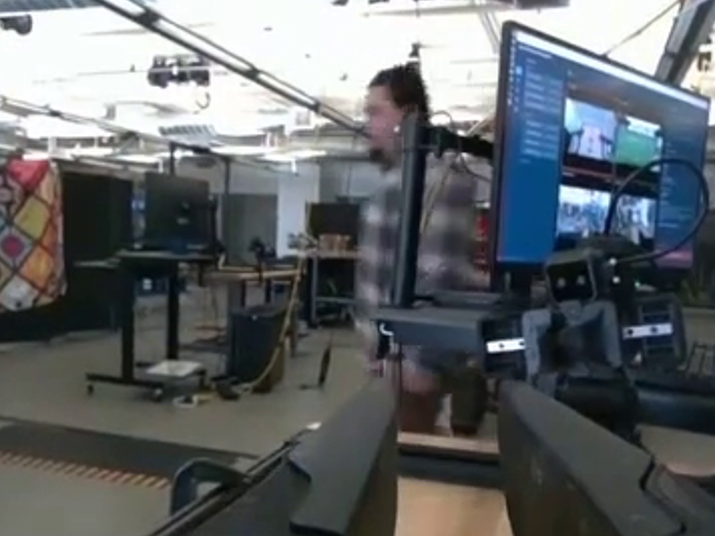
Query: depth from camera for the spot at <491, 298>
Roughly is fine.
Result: Around 53 inches.
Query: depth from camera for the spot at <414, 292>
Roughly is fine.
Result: Around 53 inches.
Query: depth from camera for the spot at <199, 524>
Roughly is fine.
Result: Around 24 inches.
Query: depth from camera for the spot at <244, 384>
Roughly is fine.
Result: Around 180 inches.
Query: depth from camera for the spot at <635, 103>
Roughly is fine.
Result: Around 51 inches.
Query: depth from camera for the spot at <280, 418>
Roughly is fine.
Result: Around 153 inches.
